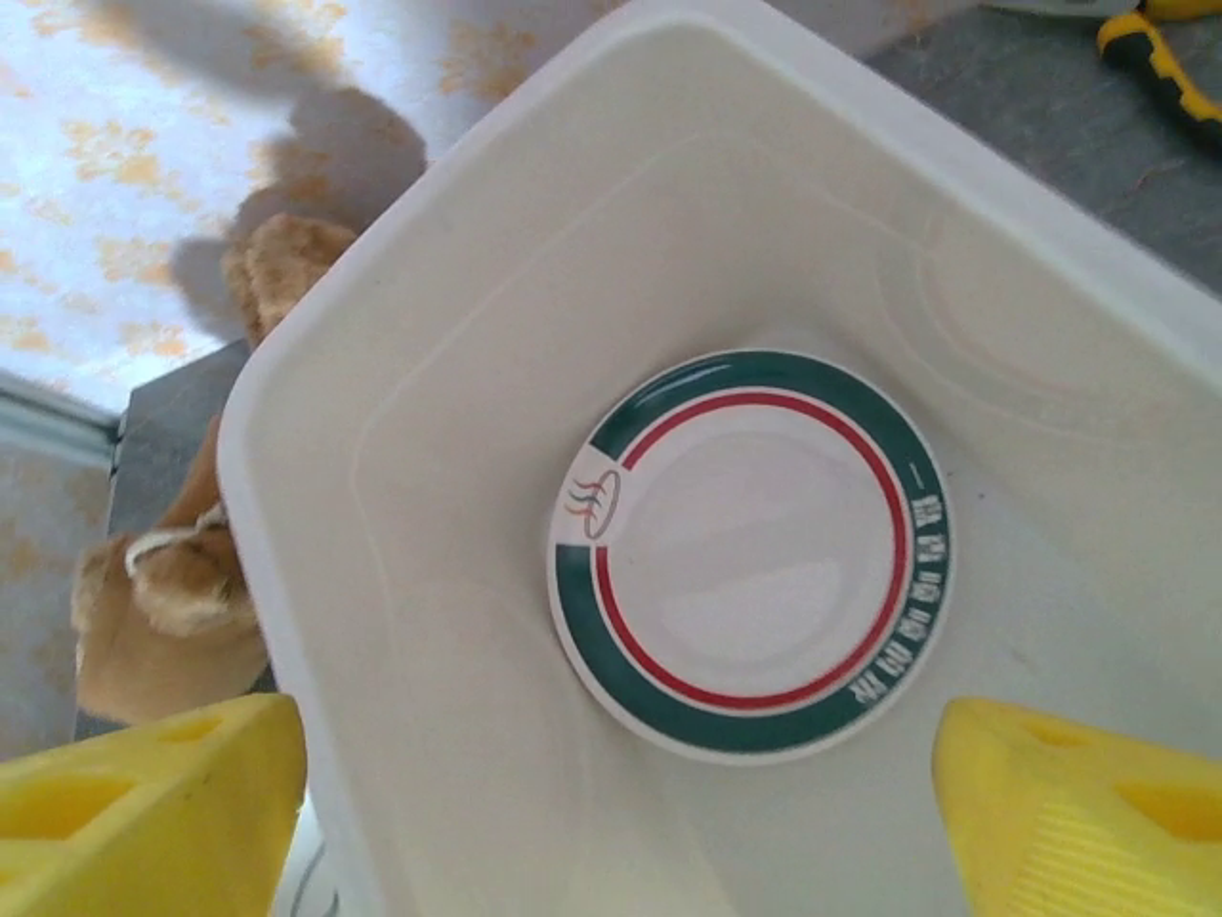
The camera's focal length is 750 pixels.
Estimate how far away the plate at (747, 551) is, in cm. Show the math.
Real span ~ 17.9 cm
Opposite edges: (750, 350), (750, 761)
Apparent span = 761 - 350 = 411 px
Depth = focal length * real span / apparent span = 750 * 17.9 / 411 = 32.7 cm
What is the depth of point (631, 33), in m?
0.24
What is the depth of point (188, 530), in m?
0.38
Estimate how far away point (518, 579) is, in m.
0.34
